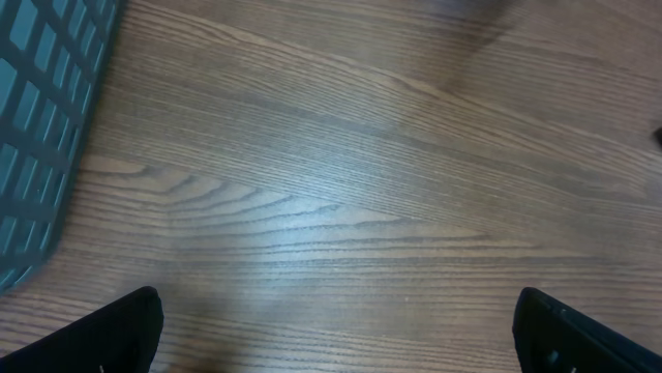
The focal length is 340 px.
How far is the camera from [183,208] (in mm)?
304

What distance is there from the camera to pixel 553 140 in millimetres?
426

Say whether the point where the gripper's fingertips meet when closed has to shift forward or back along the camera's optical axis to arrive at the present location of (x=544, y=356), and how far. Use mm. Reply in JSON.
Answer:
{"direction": "back", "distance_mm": 19}

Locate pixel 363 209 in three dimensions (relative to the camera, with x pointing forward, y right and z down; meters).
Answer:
(0.346, 0.032, 0.023)

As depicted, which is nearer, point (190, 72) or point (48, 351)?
point (48, 351)

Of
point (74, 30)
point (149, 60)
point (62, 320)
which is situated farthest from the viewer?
point (149, 60)

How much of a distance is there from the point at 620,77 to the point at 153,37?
0.608m

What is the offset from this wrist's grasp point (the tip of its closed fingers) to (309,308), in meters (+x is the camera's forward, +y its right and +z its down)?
(0.220, -0.021, 0.079)

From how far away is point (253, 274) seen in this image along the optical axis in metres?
0.309

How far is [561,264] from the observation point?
394 millimetres

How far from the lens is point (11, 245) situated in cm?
20.8

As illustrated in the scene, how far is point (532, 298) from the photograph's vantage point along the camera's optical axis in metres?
0.083

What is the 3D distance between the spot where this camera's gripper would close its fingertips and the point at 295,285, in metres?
0.231

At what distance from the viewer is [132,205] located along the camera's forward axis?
29.4 centimetres

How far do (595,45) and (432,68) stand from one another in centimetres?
27.8

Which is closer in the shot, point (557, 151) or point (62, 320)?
point (62, 320)

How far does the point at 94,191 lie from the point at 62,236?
0.044 metres

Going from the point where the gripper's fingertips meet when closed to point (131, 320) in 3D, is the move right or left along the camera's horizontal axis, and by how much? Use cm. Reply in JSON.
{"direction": "left", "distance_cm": 4.8}

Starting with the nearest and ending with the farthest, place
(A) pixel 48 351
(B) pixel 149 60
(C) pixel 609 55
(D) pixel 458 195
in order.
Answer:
(A) pixel 48 351 < (B) pixel 149 60 < (D) pixel 458 195 < (C) pixel 609 55

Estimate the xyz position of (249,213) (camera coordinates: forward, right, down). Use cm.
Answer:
(31.7, -7.8, 2.5)

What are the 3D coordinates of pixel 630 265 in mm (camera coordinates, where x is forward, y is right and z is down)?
(420, 376, 99)

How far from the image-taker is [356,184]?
0.349 meters

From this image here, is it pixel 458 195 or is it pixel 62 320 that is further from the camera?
pixel 458 195

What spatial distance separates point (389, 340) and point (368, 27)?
341mm

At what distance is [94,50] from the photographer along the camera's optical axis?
26.5 cm

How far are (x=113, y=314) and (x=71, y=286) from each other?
0.259 m

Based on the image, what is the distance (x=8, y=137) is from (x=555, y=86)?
1.819ft
